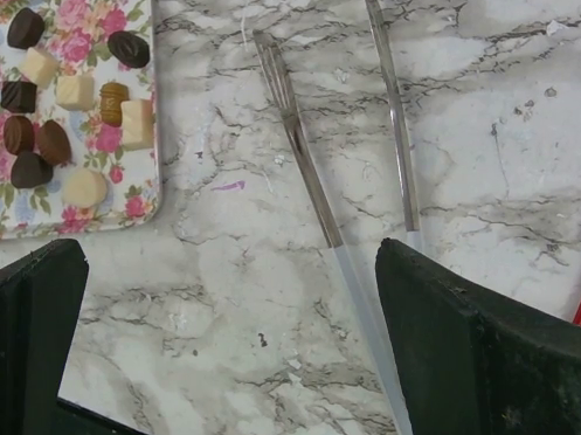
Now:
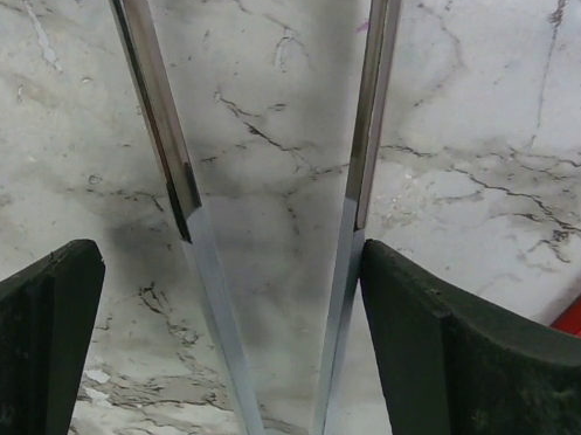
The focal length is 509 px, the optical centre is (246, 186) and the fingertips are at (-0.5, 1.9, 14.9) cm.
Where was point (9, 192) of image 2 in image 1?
[254, 254]
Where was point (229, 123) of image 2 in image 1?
[348, 207]
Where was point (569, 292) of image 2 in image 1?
[578, 288]
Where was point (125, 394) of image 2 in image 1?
[310, 377]
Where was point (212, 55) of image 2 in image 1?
[336, 179]
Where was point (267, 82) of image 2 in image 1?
[362, 186]
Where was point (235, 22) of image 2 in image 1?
[344, 163]
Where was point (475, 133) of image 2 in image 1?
[473, 194]
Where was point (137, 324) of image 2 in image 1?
[314, 326]
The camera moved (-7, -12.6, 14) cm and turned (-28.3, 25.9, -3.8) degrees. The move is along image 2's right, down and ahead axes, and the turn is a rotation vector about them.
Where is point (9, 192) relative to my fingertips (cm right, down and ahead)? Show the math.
Same point in image 1: (254, 254)
Lens distortion: small
Corrected for the turn = (254, 254) rotated by (28.3, -25.9, 3.8) degrees = (0, -27)
Parallax in y = -27 − 192 = -219 px
Pixels from centre = -27 − 186 = -213 px
Depth = (focal length × move down − pixels from centre × move ahead) ÷ parallax = (509 × (-12.6) − (-213) × 14) ÷ (-219) = (-6413.4 − (-2982)) ÷ (-219) = -3431.4 ÷ (-219) = 15.7 cm
Right of the camera = (x − centre x) × depth ÷ focal length = (9 − 246) × 15.7 ÷ 509 = -7.3 cm
Down from the camera = (y − centre y) × depth ÷ focal length = (192 − 186) × 15.7 ÷ 509 = 0.2 cm
From the fingertips = (right, down, depth) − fingertips = (-7.3, 0.2, 15.7) − (-0.5, 1.9, 14.9) = (-6.8, -1.7, 0.8) cm
Between the fingers? no
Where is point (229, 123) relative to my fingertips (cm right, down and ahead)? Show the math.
Same point in image 1: (348, 207)
Lens distortion: small
Corrected for the turn = (348, 207) rotated by (28.3, -25.9, 3.8) degrees = (115, -69)
Parallax in y = -69 − 123 = -192 px
Pixels from centre = -69 − 186 = -255 px
Depth = (focal length × move down − pixels from centre × move ahead) ÷ parallax = (509 × (-12.6) − (-255) × 14) ÷ (-192) = (-6413.4 − (-3570)) ÷ (-192) = -2843.4 ÷ (-192) = 14.8 cm
Right of the camera = (x − centre x) × depth ÷ focal length = (229 − 246) × 14.8 ÷ 509 = -0.5 cm
Down from the camera = (y − centre y) × depth ÷ focal length = (123 − 186) × 14.8 ÷ 509 = -1.8 cm
From the fingertips = (right, down, depth) − fingertips = (-0.5, -1.8, 14.8) − (-0.5, 1.9, 14.9) = (0.0, -3.7, -0.1) cm
Between the fingers? no
